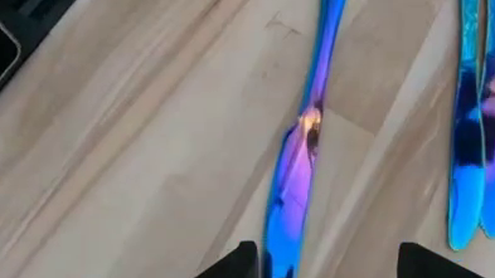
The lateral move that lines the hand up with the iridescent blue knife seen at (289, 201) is 1 centimetre to the left.
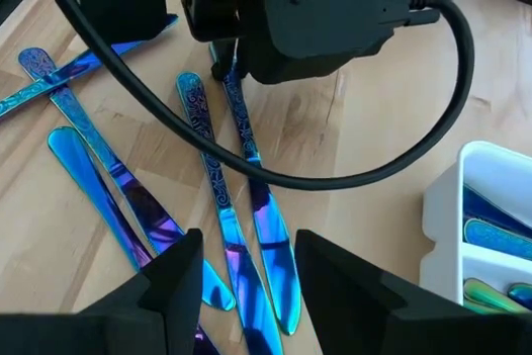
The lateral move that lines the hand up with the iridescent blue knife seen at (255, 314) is 1 centimetre to the right.
